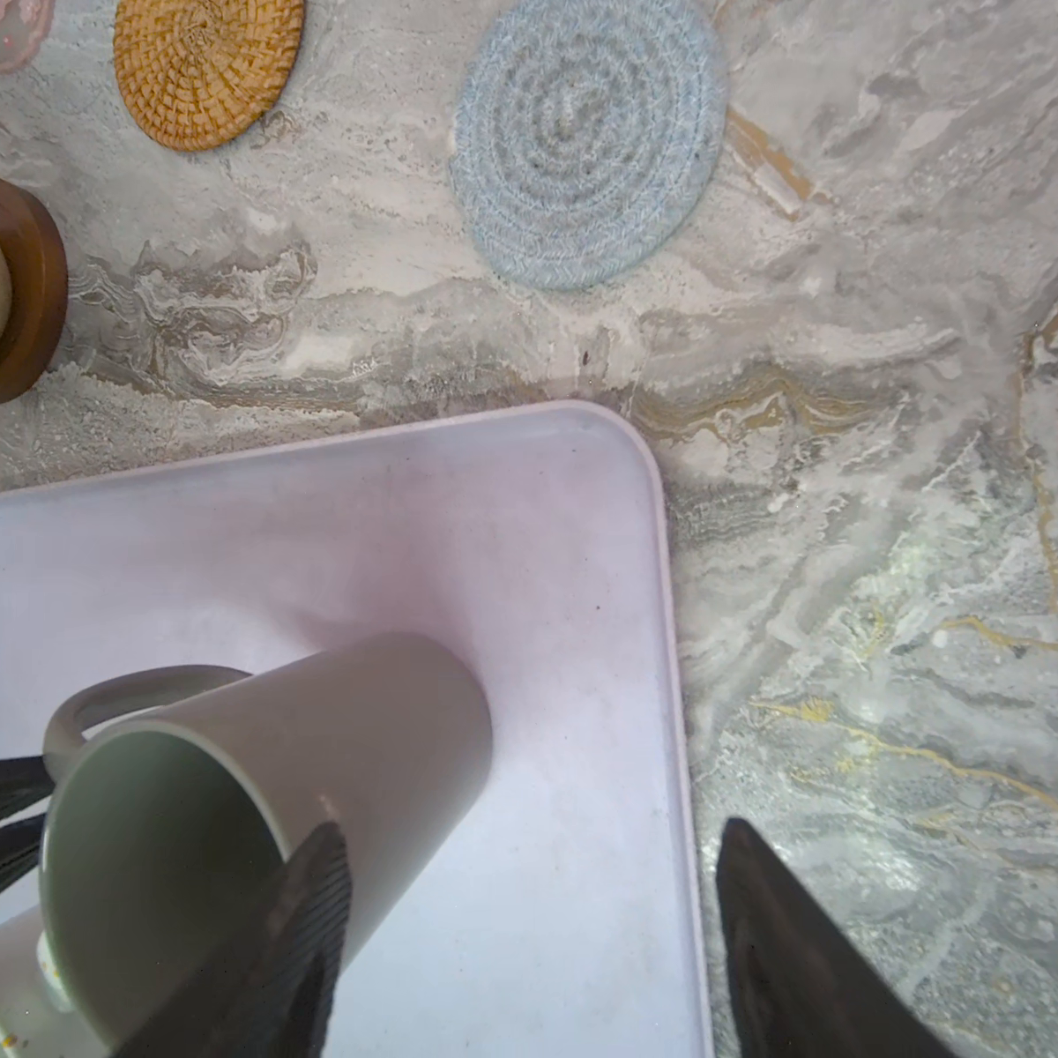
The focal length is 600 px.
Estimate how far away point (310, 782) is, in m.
0.142
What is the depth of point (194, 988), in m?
0.065
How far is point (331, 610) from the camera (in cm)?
25.5
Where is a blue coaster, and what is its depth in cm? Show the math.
Location: (596, 93)
Edges: (456, 145), (719, 145)
Span in pixels = 719 - 456 = 263 px
Physical span ≈ 9.9 cm
Depth = focal length * physical span / span in pixels = 600 * 9.9 / 263 = 22.6 cm
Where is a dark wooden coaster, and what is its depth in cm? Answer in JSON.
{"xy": [14, 214], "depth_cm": 30.0}
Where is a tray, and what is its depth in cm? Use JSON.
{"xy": [479, 531], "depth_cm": 23.5}
